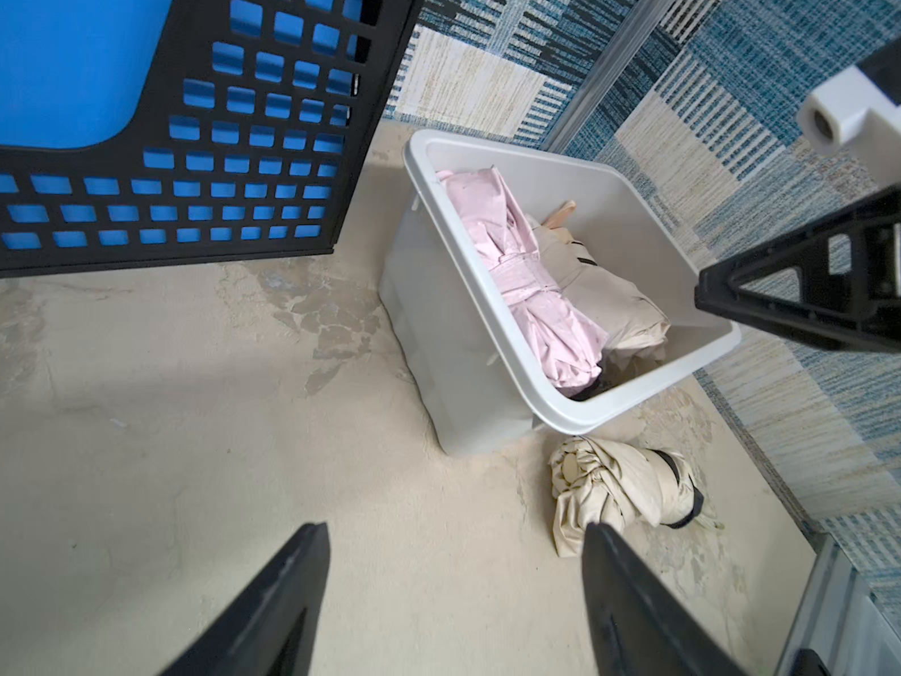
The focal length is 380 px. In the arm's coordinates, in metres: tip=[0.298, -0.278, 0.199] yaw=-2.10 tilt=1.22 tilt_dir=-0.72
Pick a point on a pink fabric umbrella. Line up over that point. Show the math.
Pink fabric umbrella: at (565, 338)
Spot straight below the gripper: (314, 614)
Gap right in the picture ≈ 0.091 m
Gap up in the picture ≈ 0.119 m
Picture right, in the arm's axes = (cos(yaw), sin(yaw)) = (cos(-2.10), sin(-2.10)) = (-0.505, -0.863)
Picture up, in the arm's axes = (-sin(yaw), cos(yaw)) = (0.863, -0.505)
Move = gap right × picture right + gap up × picture up = 0.091 × (-0.505, -0.863) + 0.119 × (0.863, -0.505) = (0.057, -0.139) m
Goal = tip + move = (0.298, -0.278) + (0.057, -0.139) = (0.355, -0.417) m
Length of the move = √(0.057² + (-0.139)²) = 0.150 m
Lined up to begin with (within 0.02 m)? 0.150 ≥ 0.02, so no
